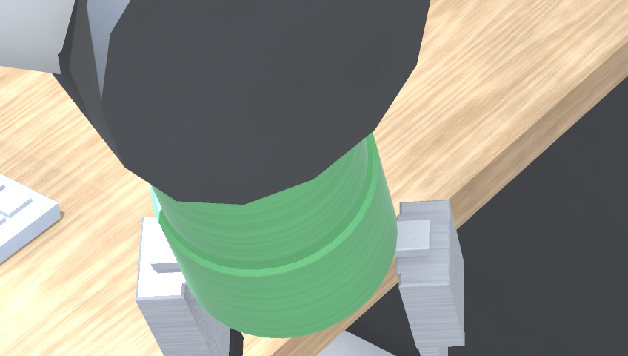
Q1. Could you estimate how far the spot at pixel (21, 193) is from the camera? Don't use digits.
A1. forty-five inches

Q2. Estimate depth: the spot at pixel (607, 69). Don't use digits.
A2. fifty inches

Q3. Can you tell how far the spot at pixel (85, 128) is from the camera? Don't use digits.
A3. forty-eight inches

